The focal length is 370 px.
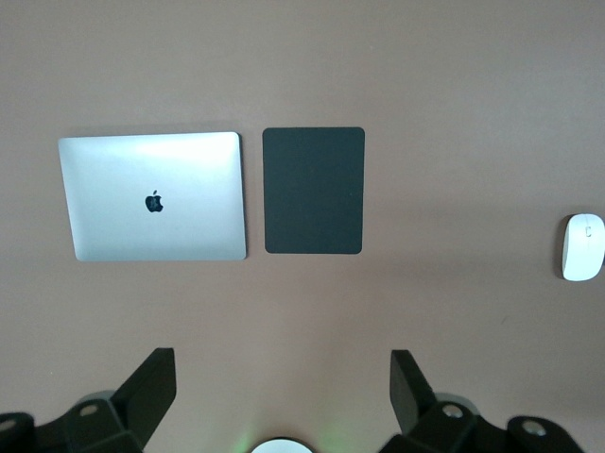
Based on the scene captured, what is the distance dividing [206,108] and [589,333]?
2.484 ft

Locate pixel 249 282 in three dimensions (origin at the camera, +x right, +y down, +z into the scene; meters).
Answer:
(-0.099, 0.091, 0.643)

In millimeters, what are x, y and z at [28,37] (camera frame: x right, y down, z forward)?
(-437, -306, 576)

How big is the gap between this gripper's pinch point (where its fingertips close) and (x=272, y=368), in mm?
549

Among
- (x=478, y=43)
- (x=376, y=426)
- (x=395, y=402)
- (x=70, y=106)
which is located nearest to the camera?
(x=395, y=402)

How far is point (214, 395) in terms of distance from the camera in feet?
2.275

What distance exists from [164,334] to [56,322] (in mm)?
205

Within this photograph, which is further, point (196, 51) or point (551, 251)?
point (551, 251)

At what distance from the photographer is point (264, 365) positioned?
2.215ft

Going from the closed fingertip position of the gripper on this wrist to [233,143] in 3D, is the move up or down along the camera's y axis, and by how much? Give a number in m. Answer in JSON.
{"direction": "up", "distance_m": 0.201}

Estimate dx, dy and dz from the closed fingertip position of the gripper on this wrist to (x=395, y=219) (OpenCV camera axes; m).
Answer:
(0.160, -0.081, 0.444)

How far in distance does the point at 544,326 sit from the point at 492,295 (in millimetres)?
109

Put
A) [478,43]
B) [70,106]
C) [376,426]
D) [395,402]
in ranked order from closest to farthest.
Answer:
1. [395,402]
2. [478,43]
3. [70,106]
4. [376,426]

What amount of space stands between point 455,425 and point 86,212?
0.678 meters

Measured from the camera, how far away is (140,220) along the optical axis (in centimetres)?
62.2

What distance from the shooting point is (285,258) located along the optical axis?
63.0 centimetres

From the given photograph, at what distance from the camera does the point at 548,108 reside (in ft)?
1.845

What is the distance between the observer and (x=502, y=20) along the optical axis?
1.773 ft

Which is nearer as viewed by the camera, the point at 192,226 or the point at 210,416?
the point at 192,226

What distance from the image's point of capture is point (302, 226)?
617mm

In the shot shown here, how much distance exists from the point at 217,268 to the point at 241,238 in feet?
0.239

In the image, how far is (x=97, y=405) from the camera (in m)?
0.105

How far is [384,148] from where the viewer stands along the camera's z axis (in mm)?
586

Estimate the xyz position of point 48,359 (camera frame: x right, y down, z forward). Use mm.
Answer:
(-491, 246, 693)

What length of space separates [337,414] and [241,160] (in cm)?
50.0

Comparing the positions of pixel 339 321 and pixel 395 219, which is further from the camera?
pixel 339 321

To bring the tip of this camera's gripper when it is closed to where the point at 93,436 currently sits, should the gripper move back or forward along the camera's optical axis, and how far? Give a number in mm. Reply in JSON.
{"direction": "back", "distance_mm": 73}
